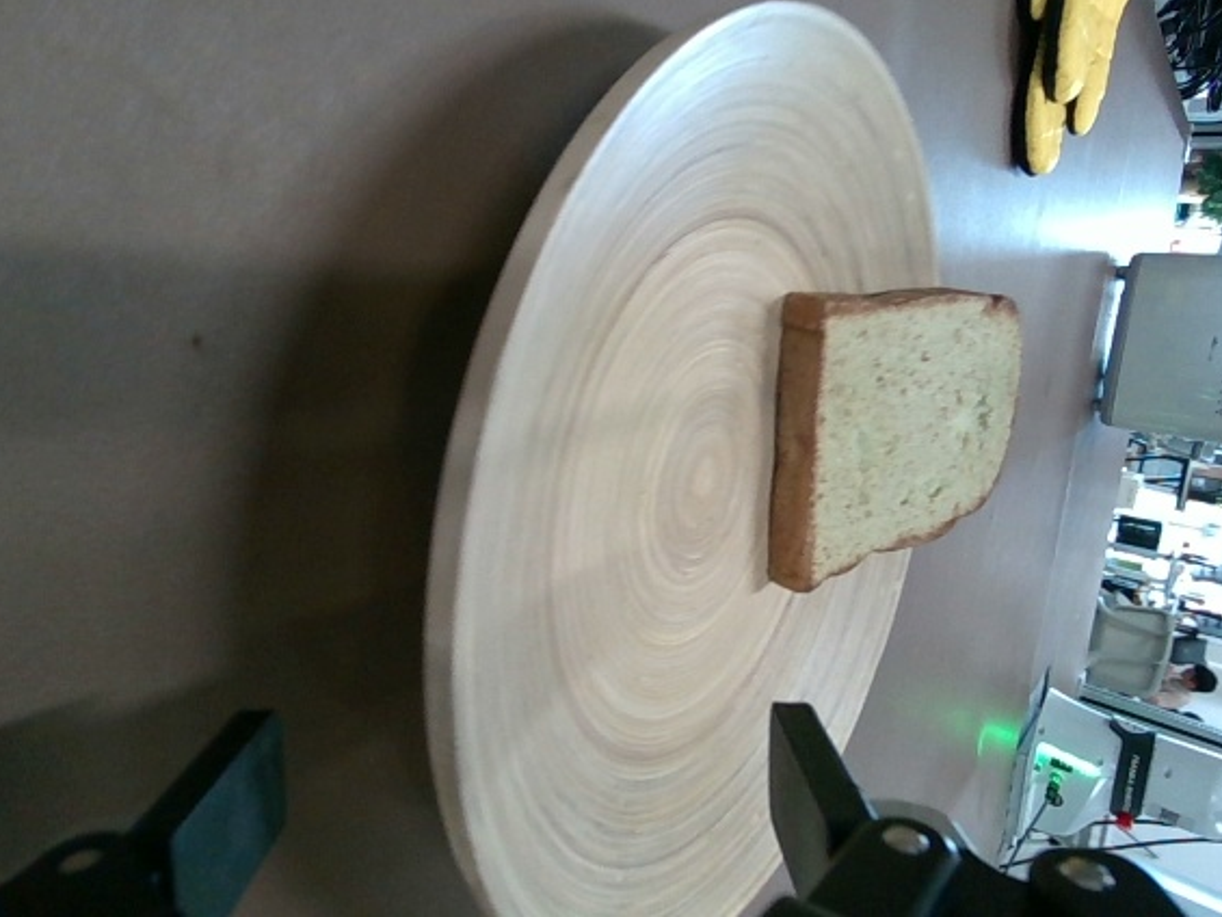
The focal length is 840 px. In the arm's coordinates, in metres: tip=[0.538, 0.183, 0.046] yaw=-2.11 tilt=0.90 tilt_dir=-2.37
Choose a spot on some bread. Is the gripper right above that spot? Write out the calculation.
Bread: pixel (894, 381)
Where the gripper would land: (474, 694)
Gap right in the picture ~ 0.224 m
Gap up in the picture ~ 0.020 m
Picture right, in the arm's axes = (cos(yaw), sin(yaw)) = (cos(-2.11), sin(-2.11)) = (-0.513, -0.858)
Picture up, in the arm's axes = (-sin(yaw), cos(yaw)) = (0.858, -0.513)
Move = gap right * picture right + gap up * picture up = 0.224 * (-0.513, -0.858) + 0.020 * (0.858, -0.513) = (-0.098, -0.202) m
Goal = tip + move = (0.538, 0.183) + (-0.098, -0.202) = (0.440, -0.019) m
Distance to move = sqrt((-0.098)**2 + (-0.202)**2) = 0.225 m
Lined up (within 0.02 m)? 0.225 >= 0.02, so no
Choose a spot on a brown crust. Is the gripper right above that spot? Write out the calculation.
Brown crust: pixel (803, 310)
Where the gripper would land: (474, 694)
Gap right in the picture ~ 0.184 m
Gap up in the picture ~ 0.052 m
Picture right, in the arm's axes = (cos(yaw), sin(yaw)) = (cos(-2.11), sin(-2.11)) = (-0.513, -0.858)
Picture up, in the arm's axes = (-sin(yaw), cos(yaw)) = (0.858, -0.513)
Move = gap right * picture right + gap up * picture up = 0.184 * (-0.513, -0.858) + 0.052 * (0.858, -0.513) = (-0.050, -0.185) m
Goal = tip + move = (0.538, 0.183) + (-0.050, -0.185) = (0.488, -0.002) m
Distance to move = sqrt((-0.050)**2 + (-0.185)**2) = 0.192 m
Lined up (within 0.02 m)? 0.192 >= 0.02, so no
